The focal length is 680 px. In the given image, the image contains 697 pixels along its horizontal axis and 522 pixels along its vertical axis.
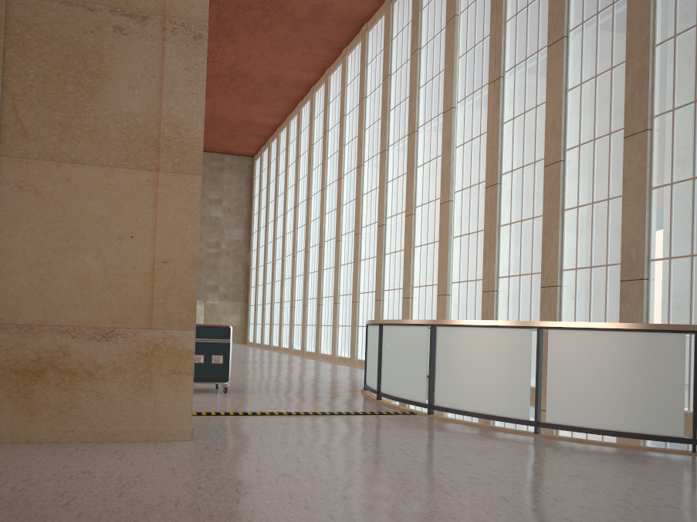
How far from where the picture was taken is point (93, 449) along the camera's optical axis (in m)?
7.92

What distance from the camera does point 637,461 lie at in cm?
852

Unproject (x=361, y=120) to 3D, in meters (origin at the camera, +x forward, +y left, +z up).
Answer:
(35.84, -0.67, 7.21)

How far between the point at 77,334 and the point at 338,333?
29361 mm

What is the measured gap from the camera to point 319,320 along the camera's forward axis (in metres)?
40.7

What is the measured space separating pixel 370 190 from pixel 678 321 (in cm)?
2080

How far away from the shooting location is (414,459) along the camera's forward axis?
26.6ft

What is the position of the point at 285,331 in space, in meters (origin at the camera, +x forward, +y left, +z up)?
(49.24, 4.54, -5.15)

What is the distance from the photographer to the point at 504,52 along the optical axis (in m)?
23.0

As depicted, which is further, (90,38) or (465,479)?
(90,38)

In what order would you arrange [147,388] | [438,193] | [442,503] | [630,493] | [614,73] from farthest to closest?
[438,193] → [614,73] → [147,388] → [630,493] → [442,503]

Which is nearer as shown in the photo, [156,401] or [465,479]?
[465,479]

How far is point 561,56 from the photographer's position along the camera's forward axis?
19760mm

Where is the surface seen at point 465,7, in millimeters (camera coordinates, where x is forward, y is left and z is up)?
(25987, -4286, 9318)

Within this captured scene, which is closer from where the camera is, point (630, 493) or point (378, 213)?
point (630, 493)

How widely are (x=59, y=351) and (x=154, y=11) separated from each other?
4598 millimetres

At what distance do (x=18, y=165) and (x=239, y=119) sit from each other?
46034 mm

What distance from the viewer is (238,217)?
63.8m

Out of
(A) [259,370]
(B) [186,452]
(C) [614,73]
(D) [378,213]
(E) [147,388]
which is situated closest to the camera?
(B) [186,452]

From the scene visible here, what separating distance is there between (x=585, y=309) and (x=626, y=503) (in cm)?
1236

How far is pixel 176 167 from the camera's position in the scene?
909 cm

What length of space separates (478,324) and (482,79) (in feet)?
48.9

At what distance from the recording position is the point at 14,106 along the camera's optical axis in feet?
28.0
